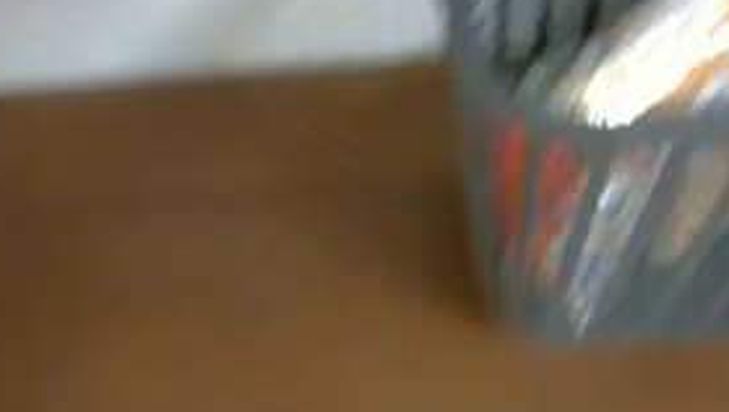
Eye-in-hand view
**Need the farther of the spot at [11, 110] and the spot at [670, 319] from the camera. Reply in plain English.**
The spot at [11, 110].

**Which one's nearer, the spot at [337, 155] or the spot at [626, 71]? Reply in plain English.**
I'd say the spot at [626, 71].

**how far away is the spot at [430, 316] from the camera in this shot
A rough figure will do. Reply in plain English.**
Approximately 67 cm.

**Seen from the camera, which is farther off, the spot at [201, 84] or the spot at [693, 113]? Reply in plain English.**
The spot at [201, 84] is the farther one.

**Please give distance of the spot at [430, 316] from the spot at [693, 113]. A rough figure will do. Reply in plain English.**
About 30 cm.

